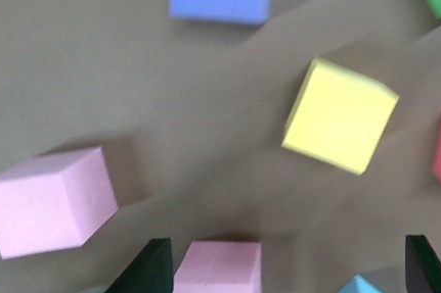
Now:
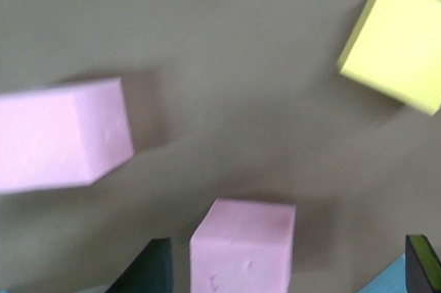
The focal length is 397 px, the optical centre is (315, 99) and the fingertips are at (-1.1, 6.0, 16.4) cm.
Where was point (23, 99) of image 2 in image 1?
[18, 182]
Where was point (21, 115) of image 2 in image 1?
[19, 195]
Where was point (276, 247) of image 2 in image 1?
[242, 285]
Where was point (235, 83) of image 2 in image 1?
[200, 145]
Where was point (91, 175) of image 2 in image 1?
[82, 237]
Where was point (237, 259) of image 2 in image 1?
out of view
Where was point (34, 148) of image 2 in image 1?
[31, 221]
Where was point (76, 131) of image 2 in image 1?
[66, 204]
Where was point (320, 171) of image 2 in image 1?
[279, 212]
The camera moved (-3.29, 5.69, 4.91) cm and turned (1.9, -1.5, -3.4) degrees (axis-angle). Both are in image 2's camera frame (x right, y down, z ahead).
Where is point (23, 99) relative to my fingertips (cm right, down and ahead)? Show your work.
Same point in image 1: (18, 182)
Lens distortion: small
Corrected for the turn = (18, 182) rotated by (-1.9, 1.5, 3.4) degrees = (27, 177)
Disparity in y = 177 − 99 = 78 px
Pixels from centre = 177 − 99 = 78 px
Depth = (focal length × move down − pixels from centre × move ahead) ÷ disparity = (397 × 5.69 − 78 × 4.91) ÷ 78 = (2258.93 − 382.98) ÷ 78 = 1875.95 ÷ 78 = 24.1 cm
Right of the camera ≈ -18.0 cm
Down from the camera ≈ 0.0 cm
Offset = (right, down, depth) − fingertips = (-18.0, 0.0, 24.1) − (-1.1, 6.0, 16.4) = (-16.9, -6.0, 7.7) cm
Would closing now pinch that exact spot? no
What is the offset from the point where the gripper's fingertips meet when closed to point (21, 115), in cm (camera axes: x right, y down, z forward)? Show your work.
Same point in image 1: (19, 195)
Lens distortion: small
Corrected for the turn = (19, 195) rotated by (-1.9, 1.5, 3.4) degrees = (27, 190)
Disparity in y = 190 − 115 = 75 px
Pixels from centre = 190 − 99 = 91 px
Depth = (focal length × move down − pixels from centre × move ahead) ÷ disparity = (397 × 5.69 − 91 × 4.91) ÷ 75 = (2258.93 − 446.81) ÷ 75 = 1812.12 ÷ 75 = 24.2 cm
Right of the camera ≈ -18.1 cm
Down from the camera ≈ 1.0 cm
Offset = (right, down, depth) − fingertips = (-18.1, 1.0, 24.2) − (-1.1, 6.0, 16.4) = (-17.0, -5.0, 7.8) cm
Would closing now pinch that exact spot? no
